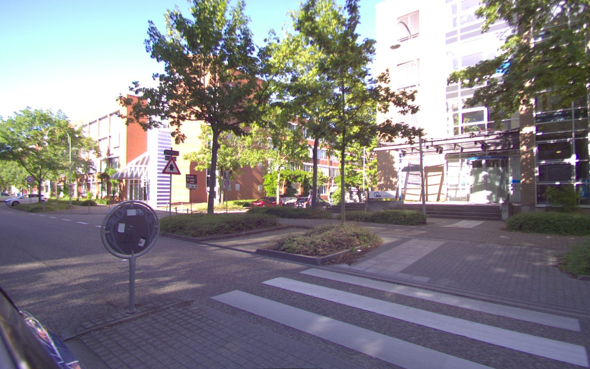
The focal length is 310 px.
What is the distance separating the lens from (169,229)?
1113 cm

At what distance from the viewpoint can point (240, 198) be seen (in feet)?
148

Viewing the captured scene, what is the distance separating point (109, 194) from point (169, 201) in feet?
60.0

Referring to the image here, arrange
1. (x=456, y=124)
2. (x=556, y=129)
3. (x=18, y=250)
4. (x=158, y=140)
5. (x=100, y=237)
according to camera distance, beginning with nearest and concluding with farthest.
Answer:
1. (x=18, y=250)
2. (x=100, y=237)
3. (x=556, y=129)
4. (x=456, y=124)
5. (x=158, y=140)

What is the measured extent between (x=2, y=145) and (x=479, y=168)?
142 ft

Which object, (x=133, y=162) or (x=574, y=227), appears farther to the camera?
(x=133, y=162)

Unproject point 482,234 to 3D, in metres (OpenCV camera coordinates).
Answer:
(6.08, 1.58, 9.70)

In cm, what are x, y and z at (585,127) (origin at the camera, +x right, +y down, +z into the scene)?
(1430, -262, 1485)

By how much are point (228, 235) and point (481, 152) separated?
56.4 feet

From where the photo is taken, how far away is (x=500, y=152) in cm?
1972

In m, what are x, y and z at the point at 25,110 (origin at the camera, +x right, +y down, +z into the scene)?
(-27.40, -7.37, 31.72)

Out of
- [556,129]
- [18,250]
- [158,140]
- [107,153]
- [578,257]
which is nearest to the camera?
[578,257]

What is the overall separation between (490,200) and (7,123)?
46.2 m

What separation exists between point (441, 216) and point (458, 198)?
613cm

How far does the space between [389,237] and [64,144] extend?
40.8m

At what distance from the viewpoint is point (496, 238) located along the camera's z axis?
9115 millimetres

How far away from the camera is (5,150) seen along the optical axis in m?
29.6

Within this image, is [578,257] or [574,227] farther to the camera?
[574,227]

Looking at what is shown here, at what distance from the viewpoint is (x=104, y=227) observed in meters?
15.0

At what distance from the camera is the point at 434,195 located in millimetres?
22341

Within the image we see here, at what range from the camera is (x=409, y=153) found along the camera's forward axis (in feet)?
77.2

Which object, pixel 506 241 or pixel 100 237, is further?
pixel 100 237

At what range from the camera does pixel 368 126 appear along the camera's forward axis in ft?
33.2
